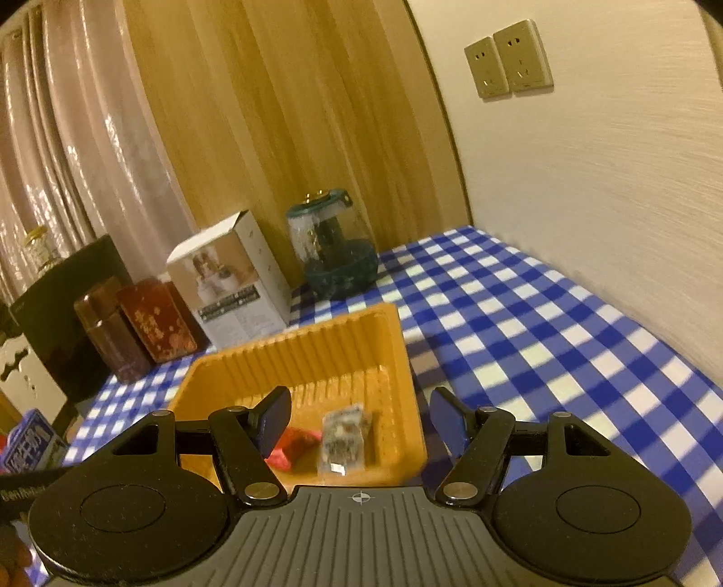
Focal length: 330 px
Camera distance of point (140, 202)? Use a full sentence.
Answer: Looking through the camera, point (140, 202) is about 124.4 centimetres away.
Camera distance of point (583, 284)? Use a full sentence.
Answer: Looking through the camera, point (583, 284) is about 37.9 centimetres away.
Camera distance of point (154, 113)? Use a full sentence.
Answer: Looking through the camera, point (154, 113) is about 45.3 centimetres away.
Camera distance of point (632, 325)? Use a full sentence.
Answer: Looking through the camera, point (632, 325) is about 28.2 centimetres away.
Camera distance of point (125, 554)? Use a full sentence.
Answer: Looking through the camera, point (125, 554) is about 3.1 centimetres away.
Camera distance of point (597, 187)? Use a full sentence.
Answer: Looking through the camera, point (597, 187) is about 28.5 centimetres away.
